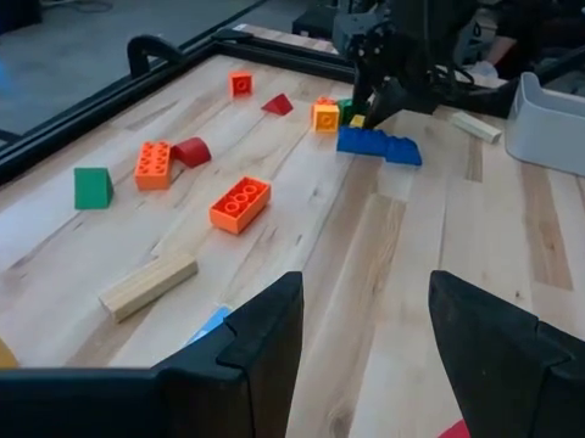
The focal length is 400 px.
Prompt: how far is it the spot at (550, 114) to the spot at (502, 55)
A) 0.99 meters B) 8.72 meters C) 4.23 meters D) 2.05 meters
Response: D) 2.05 meters

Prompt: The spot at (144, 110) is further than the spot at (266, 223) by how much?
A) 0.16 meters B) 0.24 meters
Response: A) 0.16 meters

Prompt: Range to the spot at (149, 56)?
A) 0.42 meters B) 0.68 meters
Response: B) 0.68 meters

